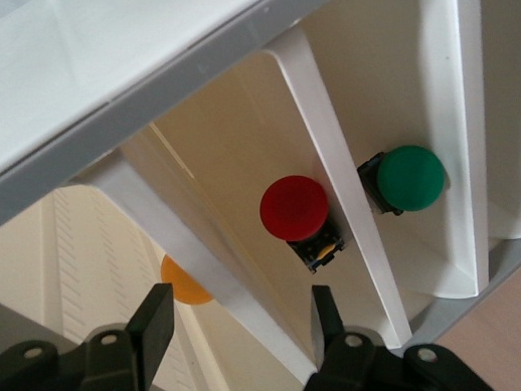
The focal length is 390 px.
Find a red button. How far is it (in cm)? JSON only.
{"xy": [294, 206], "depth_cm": 21.8}
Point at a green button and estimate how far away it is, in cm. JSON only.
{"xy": [409, 173], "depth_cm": 22.8}
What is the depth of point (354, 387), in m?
0.087
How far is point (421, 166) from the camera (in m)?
0.227
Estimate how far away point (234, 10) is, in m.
0.101
